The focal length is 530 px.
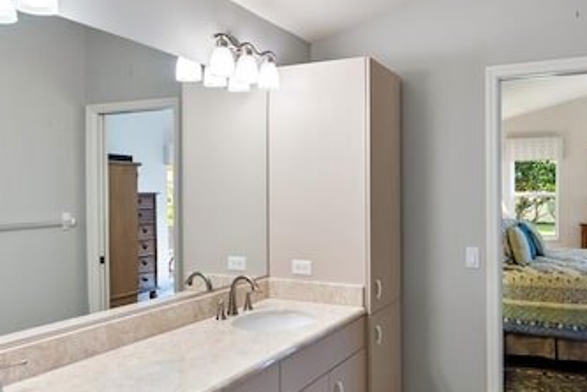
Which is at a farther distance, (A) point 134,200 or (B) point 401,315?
(B) point 401,315

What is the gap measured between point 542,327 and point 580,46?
7.08 feet

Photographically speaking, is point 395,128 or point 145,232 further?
point 395,128

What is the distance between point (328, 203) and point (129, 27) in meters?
1.09

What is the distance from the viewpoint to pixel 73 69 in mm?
1866

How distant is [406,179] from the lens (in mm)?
2792

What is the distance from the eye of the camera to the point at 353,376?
2.27 metres

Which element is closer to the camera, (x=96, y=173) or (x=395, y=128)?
(x=96, y=173)

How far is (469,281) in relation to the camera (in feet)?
8.56

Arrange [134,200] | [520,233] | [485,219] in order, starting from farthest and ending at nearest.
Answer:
[520,233] → [485,219] → [134,200]

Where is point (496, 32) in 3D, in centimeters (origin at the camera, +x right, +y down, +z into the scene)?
(102, -82, 258)

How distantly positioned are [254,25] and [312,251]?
1138 mm

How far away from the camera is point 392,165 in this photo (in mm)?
2650

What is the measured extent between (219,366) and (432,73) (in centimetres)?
187

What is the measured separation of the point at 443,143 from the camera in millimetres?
2695

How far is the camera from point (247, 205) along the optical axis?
260cm

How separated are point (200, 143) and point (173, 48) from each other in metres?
0.41

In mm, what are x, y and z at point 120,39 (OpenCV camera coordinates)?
(-606, -557, 2026)

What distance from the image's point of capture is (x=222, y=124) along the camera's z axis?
251 centimetres

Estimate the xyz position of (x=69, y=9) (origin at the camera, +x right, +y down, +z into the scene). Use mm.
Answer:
(-703, -593, 1831)

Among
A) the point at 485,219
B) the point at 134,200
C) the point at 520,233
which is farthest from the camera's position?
the point at 520,233

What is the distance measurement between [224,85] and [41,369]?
1379 mm

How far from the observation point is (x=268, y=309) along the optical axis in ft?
7.90
